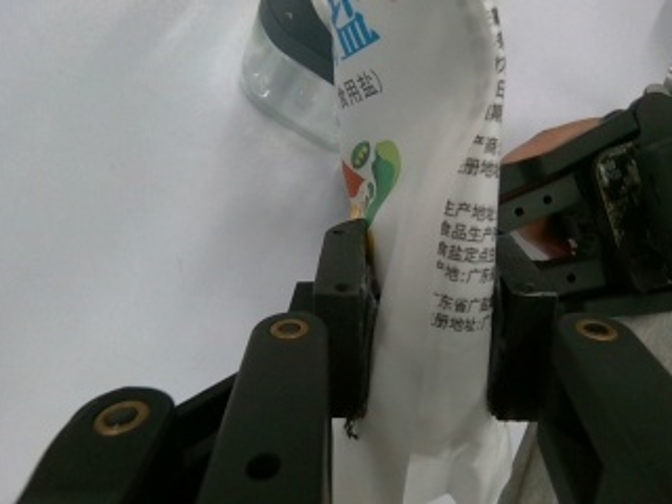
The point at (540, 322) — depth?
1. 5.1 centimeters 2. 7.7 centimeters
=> 2
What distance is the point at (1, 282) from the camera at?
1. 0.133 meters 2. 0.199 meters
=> 2
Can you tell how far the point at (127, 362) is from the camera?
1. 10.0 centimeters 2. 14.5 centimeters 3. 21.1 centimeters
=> 3
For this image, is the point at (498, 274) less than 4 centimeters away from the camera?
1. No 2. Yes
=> 1
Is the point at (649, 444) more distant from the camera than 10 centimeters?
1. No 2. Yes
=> 1
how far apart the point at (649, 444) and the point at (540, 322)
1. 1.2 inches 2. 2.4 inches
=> 1
